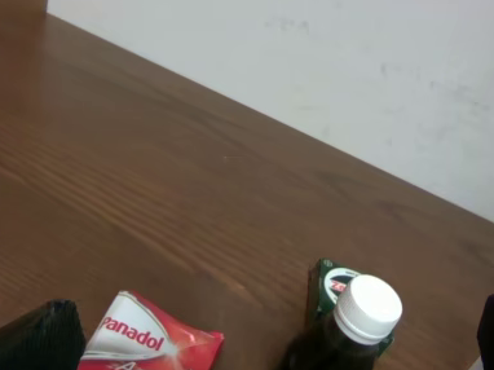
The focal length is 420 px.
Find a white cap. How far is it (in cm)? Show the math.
Location: (369, 307)
Endpoints: (349, 338), (385, 284)
Size in the image = √((385 − 349)² + (338 − 284)²) = 65 px
Real size ≈ 3.3 cm
Depth = focal length × real size ÷ size in the image = 420 × 3.3 ÷ 65 = 21.3 cm
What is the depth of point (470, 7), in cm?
50.1
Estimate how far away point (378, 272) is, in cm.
41.3
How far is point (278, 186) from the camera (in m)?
0.482
